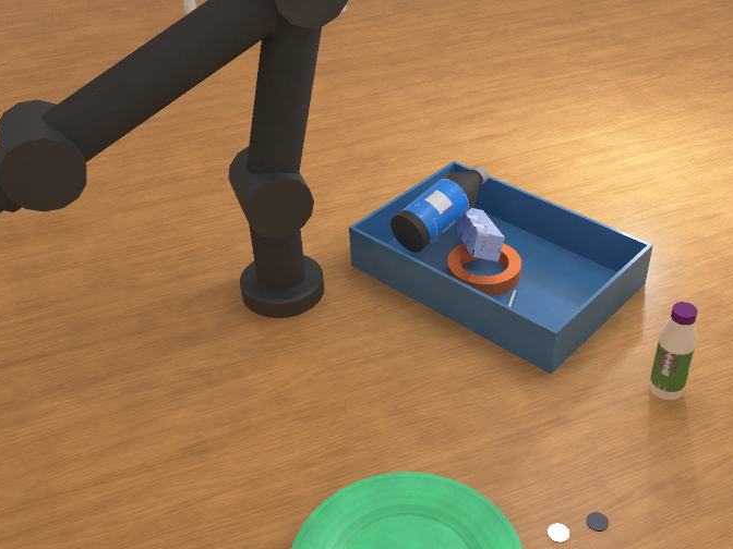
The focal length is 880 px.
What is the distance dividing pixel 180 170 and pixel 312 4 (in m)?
0.683

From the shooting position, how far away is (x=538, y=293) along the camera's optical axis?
1327 mm

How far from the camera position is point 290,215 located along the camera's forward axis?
1.214 m

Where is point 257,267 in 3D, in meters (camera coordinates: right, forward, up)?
(-0.160, 1.300, 0.010)

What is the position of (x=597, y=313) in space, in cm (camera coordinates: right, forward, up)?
(32.7, 123.2, -5.5)

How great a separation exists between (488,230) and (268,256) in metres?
0.323

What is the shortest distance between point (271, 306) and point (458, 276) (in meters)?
0.286

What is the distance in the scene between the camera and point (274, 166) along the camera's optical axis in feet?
3.871

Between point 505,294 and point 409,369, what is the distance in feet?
0.708

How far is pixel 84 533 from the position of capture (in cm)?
102.5

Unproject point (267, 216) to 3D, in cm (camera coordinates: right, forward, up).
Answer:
(-13.5, 120.2, 8.0)

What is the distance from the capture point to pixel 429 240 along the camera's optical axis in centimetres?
131.7

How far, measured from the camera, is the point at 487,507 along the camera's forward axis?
1010 millimetres

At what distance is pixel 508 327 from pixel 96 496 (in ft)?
1.886

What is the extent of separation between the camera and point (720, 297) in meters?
1.306

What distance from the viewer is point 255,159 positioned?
1185mm

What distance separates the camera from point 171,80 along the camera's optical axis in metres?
1.044

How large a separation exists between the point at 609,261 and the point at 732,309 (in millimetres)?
195
